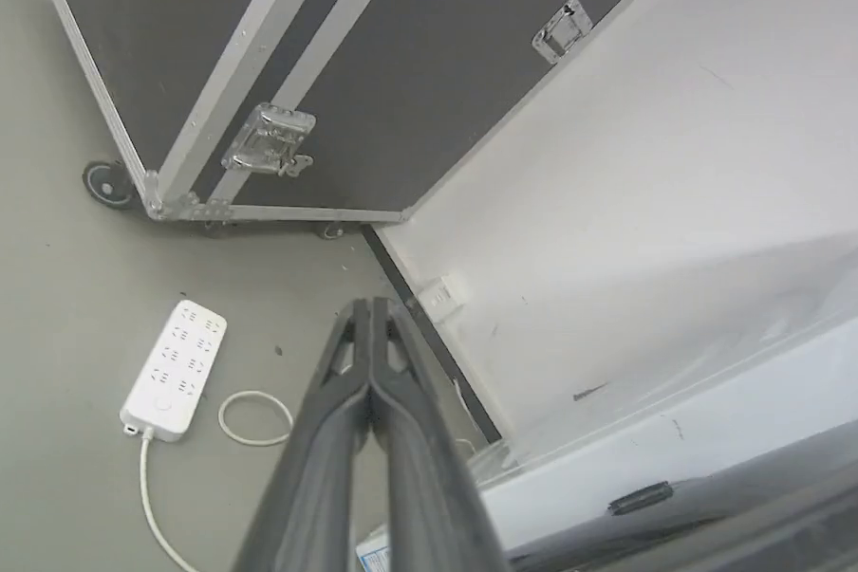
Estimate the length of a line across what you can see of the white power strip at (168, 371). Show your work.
Actual span ≈ 10.1 cm
Endpoints: (146, 360), (203, 389)
Span in the image = √((203 − 146)² + (389 − 360)²) = 64 px
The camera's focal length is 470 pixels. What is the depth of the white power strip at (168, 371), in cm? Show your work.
Depth = focal length × actual span ÷ span in the image = 470 × 10.1 ÷ 64 = 74.2 cm
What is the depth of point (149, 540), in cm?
60.9
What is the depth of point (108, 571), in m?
0.558
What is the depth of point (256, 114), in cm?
78.5
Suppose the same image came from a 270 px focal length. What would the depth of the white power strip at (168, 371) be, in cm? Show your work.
Depth = focal length × actual span ÷ span in the image = 270 × 10.1 ÷ 64 = 42.6 cm
